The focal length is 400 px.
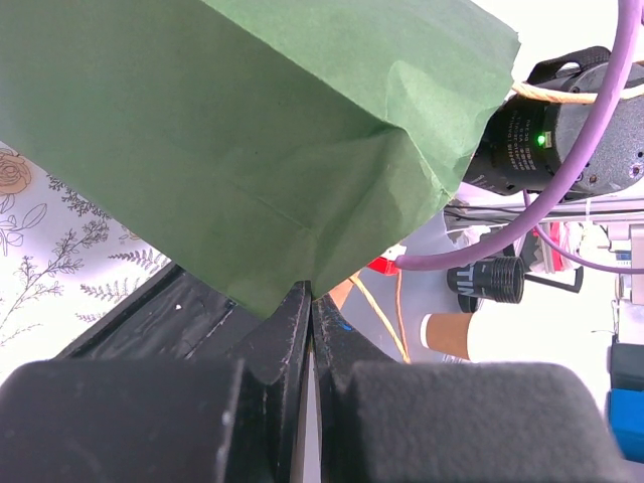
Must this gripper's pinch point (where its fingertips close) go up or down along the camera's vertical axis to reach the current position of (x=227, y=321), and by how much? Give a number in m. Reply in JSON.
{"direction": "down", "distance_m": 0.055}

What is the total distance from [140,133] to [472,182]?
0.206 metres

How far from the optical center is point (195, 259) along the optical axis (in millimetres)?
152

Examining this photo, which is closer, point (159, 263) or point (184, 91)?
point (184, 91)

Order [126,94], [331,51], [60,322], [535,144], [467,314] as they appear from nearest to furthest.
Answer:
[331,51] → [126,94] → [535,144] → [60,322] → [467,314]

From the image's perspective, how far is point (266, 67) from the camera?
105mm

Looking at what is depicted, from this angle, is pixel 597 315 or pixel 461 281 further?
pixel 597 315

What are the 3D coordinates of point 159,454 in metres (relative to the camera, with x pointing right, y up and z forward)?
(-0.012, -0.016, 0.029)

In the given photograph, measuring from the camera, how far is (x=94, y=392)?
3.2 centimetres

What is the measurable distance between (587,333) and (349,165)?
280.6cm

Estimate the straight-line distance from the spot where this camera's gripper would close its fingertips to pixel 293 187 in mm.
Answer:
46

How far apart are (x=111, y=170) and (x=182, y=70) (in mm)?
54

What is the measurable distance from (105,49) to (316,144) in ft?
0.245

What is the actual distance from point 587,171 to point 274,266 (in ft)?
0.466

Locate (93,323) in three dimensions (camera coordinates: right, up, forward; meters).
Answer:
(-0.161, -0.057, 0.286)

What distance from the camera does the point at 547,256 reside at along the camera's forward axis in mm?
1407

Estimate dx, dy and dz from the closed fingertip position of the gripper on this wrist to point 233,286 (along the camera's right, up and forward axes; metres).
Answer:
(-0.029, 0.002, 0.001)

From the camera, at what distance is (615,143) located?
0.172 metres

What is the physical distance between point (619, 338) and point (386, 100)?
9.737 feet

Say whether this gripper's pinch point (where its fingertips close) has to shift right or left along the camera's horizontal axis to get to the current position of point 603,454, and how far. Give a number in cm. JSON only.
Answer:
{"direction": "right", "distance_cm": 2.3}

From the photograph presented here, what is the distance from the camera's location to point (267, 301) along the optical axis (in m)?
0.147

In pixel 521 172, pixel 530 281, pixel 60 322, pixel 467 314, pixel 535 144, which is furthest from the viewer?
pixel 530 281

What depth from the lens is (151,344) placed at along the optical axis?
32.2cm

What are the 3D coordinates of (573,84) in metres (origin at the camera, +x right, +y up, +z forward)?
(0.111, 0.069, 0.167)

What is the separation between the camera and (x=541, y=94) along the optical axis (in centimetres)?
17.7

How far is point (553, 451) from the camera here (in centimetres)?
2.9

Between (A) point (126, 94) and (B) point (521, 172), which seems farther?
(B) point (521, 172)
